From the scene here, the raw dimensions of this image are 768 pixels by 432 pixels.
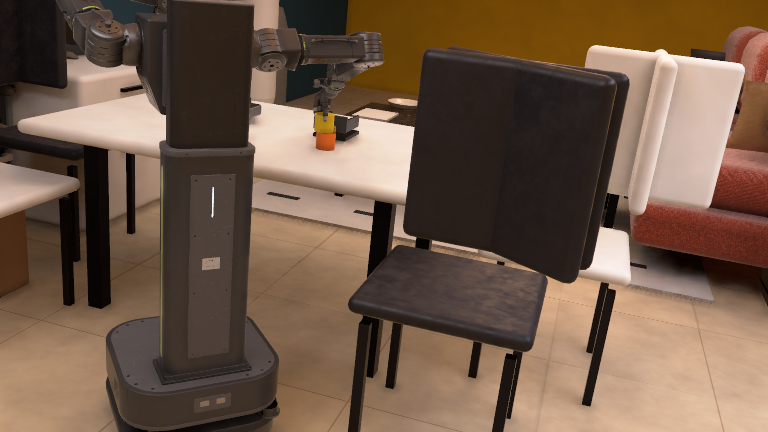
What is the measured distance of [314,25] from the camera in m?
7.49

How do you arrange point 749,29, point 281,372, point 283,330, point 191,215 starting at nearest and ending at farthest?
point 191,215, point 281,372, point 283,330, point 749,29

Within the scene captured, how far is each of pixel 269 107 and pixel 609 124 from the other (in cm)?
186.5

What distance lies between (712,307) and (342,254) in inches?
69.78

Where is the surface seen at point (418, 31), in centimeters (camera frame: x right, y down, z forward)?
(38.7, -207.0, 817.8)

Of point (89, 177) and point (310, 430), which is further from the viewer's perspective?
point (89, 177)

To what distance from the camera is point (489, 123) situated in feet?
5.65

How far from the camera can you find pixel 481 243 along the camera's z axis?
5.944 ft

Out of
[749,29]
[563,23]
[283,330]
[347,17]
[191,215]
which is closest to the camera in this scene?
[191,215]

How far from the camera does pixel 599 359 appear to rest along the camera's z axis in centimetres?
244.2

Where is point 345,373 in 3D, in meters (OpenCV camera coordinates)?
(-0.134, 0.549, 2.542)

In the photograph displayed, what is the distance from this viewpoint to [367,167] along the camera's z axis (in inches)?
94.73

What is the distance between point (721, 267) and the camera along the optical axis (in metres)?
3.96

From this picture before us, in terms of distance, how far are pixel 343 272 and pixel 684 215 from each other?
5.423ft

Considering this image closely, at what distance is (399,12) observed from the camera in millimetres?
8180

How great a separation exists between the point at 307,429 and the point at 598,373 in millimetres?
1155

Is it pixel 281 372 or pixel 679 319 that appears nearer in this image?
pixel 281 372

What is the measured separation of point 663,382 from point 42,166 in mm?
2884

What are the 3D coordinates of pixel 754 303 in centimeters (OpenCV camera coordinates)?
(179.4, 42.4, 352.8)

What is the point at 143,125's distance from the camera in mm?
2638

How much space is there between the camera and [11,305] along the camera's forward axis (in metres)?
2.75

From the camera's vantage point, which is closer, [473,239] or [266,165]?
[473,239]

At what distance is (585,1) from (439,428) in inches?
249.42
